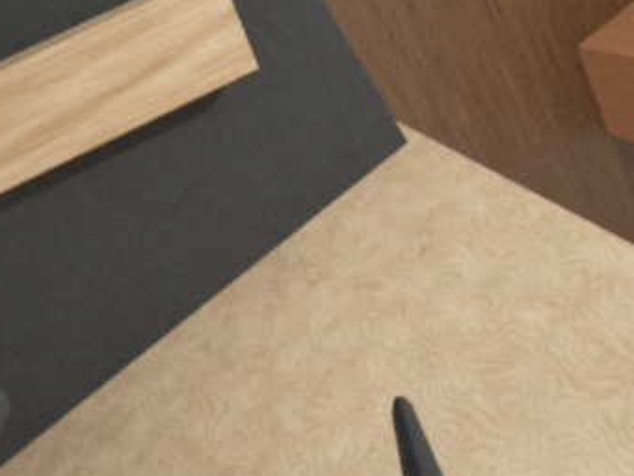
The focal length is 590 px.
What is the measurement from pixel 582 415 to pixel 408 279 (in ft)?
0.398

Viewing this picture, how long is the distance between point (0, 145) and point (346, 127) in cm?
21.8

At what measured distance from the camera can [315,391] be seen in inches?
12.29

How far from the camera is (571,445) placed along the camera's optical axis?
22.6cm

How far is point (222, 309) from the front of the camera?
412mm

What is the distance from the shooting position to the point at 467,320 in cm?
29.2

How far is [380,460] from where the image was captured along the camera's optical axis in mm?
264

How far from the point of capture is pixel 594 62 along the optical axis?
125.0 cm

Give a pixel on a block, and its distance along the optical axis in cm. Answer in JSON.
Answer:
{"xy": [93, 82], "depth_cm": 29.7}

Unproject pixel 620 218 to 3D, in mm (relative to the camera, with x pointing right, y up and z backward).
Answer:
(749, 49, -1524)

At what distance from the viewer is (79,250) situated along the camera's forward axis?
1.240 ft

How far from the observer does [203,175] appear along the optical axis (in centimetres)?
38.7

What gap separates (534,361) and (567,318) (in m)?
0.025

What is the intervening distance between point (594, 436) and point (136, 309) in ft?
0.969

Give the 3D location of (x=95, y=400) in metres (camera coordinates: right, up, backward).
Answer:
(-0.160, -0.118, -0.419)
